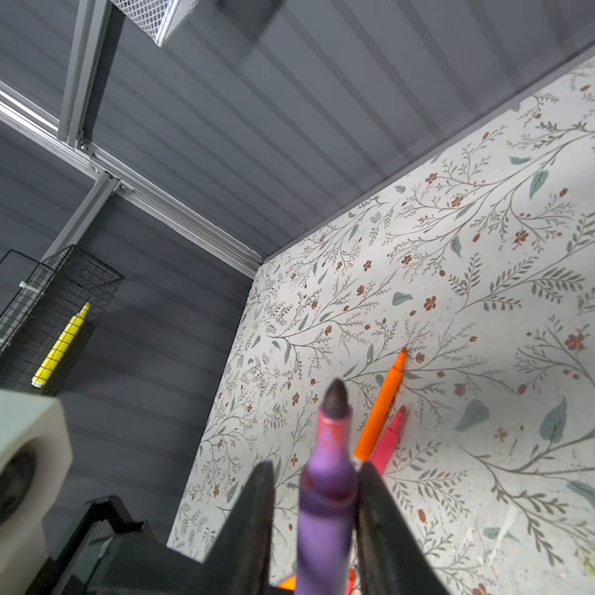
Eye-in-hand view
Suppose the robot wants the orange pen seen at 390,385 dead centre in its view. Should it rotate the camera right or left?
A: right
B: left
A
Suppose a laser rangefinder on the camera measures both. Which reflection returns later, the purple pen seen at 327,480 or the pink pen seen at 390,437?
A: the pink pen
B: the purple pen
A
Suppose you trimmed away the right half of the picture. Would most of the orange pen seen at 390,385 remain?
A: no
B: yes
A
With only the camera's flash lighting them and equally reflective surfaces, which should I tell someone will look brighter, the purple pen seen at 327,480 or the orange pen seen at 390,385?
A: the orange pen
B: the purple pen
B
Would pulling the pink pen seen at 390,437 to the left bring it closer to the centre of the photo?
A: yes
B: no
A
